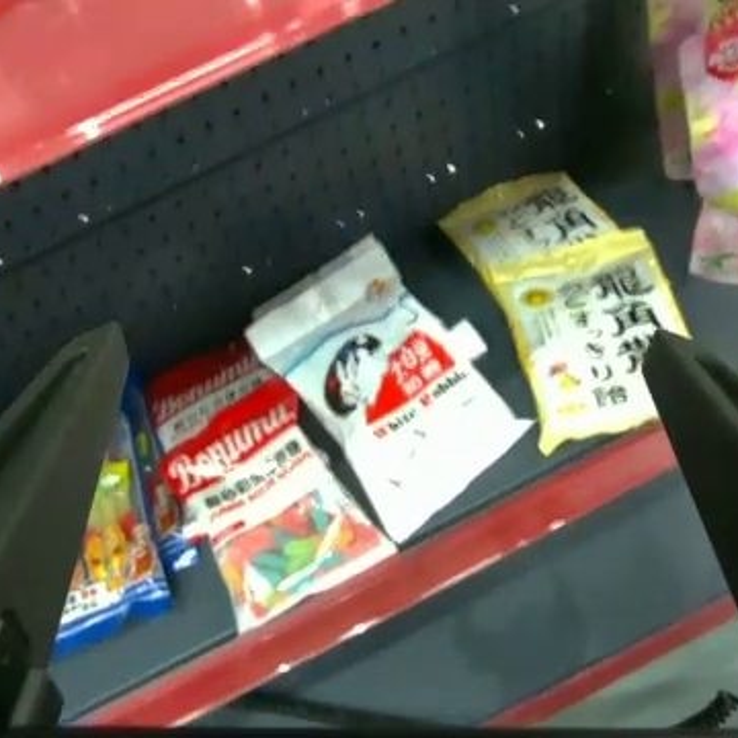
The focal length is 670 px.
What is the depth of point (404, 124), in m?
0.581
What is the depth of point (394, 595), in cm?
49.6
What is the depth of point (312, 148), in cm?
56.5
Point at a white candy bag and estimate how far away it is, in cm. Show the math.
Position in the image: (351, 339)
Endpoints: (300, 290), (466, 485)
Span in the image = √((466 - 300)² + (485 - 290)²) = 256 px
True span ≈ 21.3 cm
Depth = focal length × true span / span in the image = 670 × 21.3 / 256 = 55.7 cm
